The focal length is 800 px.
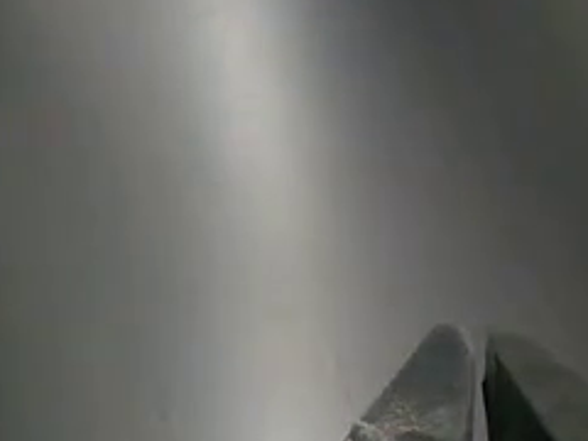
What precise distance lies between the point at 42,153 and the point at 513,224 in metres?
0.16

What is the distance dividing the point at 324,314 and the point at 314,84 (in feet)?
0.29

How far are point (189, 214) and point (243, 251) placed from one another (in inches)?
0.93

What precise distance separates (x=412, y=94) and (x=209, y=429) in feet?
0.43

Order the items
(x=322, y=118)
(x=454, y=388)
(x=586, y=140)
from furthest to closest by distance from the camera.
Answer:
(x=322, y=118), (x=586, y=140), (x=454, y=388)

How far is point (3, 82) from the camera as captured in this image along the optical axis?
313mm

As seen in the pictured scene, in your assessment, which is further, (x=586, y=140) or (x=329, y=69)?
(x=329, y=69)

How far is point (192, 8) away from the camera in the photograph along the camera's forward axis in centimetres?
31.6

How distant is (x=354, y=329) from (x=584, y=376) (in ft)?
0.23

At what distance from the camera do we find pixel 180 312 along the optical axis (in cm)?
25.5

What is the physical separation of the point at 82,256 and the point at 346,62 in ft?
0.37

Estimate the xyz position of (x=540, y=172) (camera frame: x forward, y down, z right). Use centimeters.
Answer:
(25.6, -1.6, 8.1)

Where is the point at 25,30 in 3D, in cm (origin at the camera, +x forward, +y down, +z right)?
(32.4, -7.2, -10.0)

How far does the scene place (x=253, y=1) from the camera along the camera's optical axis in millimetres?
313

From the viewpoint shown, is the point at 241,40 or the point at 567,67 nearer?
the point at 567,67

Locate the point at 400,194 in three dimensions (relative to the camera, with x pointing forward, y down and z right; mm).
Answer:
(261, -8, 35)

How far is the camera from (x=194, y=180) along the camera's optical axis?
27.7 centimetres

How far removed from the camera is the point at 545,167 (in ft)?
0.84

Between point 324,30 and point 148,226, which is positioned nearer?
point 148,226

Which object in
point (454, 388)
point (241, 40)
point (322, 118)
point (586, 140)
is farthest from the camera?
point (241, 40)

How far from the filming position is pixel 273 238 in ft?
0.86

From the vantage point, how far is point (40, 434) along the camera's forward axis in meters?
0.24

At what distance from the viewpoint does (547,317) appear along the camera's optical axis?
0.760 ft
